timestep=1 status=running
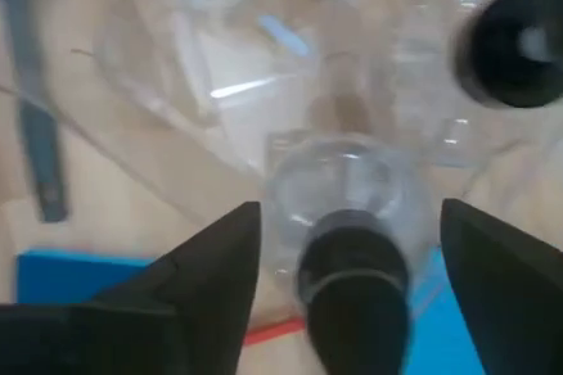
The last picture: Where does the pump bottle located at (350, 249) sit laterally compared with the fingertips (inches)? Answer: left by 0.1 inches
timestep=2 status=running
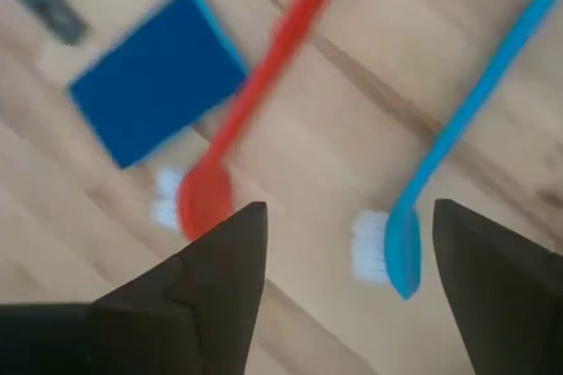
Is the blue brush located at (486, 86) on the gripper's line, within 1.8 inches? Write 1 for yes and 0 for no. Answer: 0
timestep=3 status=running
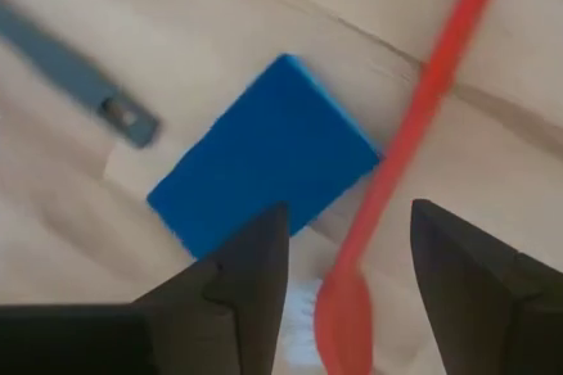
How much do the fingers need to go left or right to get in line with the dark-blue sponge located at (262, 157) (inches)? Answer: left by 1.4 inches
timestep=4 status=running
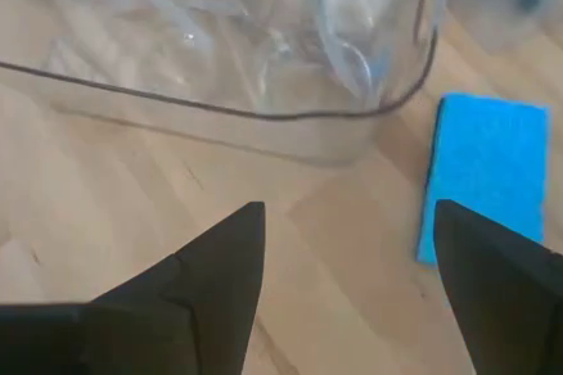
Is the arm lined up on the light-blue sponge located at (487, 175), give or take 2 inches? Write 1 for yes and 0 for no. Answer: 0
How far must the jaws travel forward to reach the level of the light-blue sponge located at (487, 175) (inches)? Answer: 4.8 inches
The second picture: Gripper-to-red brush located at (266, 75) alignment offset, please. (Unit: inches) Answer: left by 1.4 inches; up by 0.5 inches
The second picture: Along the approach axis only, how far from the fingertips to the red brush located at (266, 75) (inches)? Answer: 5.2 inches
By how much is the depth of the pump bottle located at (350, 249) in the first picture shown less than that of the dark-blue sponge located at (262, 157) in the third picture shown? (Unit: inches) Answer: 3.9 inches
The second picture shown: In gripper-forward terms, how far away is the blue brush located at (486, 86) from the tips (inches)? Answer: 4.0 inches
